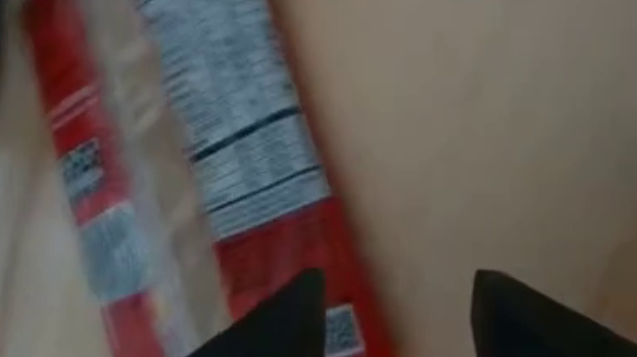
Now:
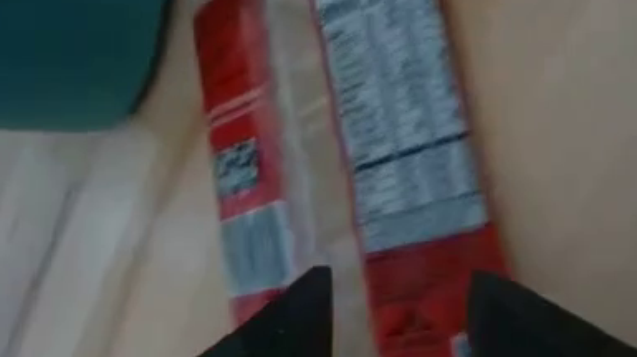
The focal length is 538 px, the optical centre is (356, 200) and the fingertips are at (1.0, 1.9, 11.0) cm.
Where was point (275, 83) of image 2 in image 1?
[105, 77]
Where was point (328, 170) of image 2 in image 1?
[170, 161]
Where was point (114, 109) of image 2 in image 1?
out of view
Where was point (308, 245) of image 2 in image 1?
[160, 241]
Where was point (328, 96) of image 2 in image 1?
[158, 84]
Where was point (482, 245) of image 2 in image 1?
[328, 219]
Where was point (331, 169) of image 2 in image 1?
[172, 160]
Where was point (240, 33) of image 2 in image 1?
[65, 27]
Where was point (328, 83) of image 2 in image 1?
[156, 70]
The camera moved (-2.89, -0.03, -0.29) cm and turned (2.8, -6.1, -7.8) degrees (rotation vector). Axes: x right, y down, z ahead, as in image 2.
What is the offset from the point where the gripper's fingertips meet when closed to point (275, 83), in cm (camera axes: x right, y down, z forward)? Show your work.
In image 1: (105, 77)
Lens distortion: small
Corrected for the turn = (105, 77) rotated by (-2.8, 6.1, 7.8) degrees = (190, 81)
Parallax in x = 190 - 275 = -85 px
Pixels from centre = 190 - 356 = -166 px
Depth = (focal length * move right - pixels from centre * move ahead) / parallax = (538 * (-2.89) - (-166) * (-0.29)) / (-85) = (-1554.82 - 48.14) / (-85) = -1602.96 / (-85) = 18.9 cm
Right of the camera = (x - centre x) * depth / focal length = (275 - 356) * 18.9 / 538 = -2.8 cm
Down from the camera = (y - centre y) * depth / focal length = (83 - 200) * 18.9 / 538 = -4.1 cm
From the fingertips = (right, down, depth) - fingertips = (-2.8, -4.1, 18.9) - (1.0, 1.9, 11.0) = (-3.8, -6.0, 7.9) cm
Would closing now pinch that exact spot? no
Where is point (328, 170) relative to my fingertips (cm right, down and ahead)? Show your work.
In image 1: (170, 161)
Lens distortion: small
Corrected for the turn = (170, 161) rotated by (-2.8, 6.1, 7.8) degrees = (237, 168)
Parallax in x = 237 - 328 = -91 px
Pixels from centre = 237 - 356 = -119 px
Depth = (focal length * move right - pixels from centre * move ahead) / parallax = (538 * (-2.89) - (-119) * (-0.29)) / (-91) = (-1554.82 - 34.51) / (-91) = -1589.33 / (-91) = 17.5 cm
Right of the camera = (x - centre x) * depth / focal length = (328 - 356) * 17.5 / 538 = -0.9 cm
Down from the camera = (y - centre y) * depth / focal length = (170 - 200) * 17.5 / 538 = -1.0 cm
From the fingertips = (right, down, depth) - fingertips = (-0.9, -1.0, 17.5) - (1.0, 1.9, 11.0) = (-1.9, -2.9, 6.5) cm
Would closing now pinch that exact spot? no
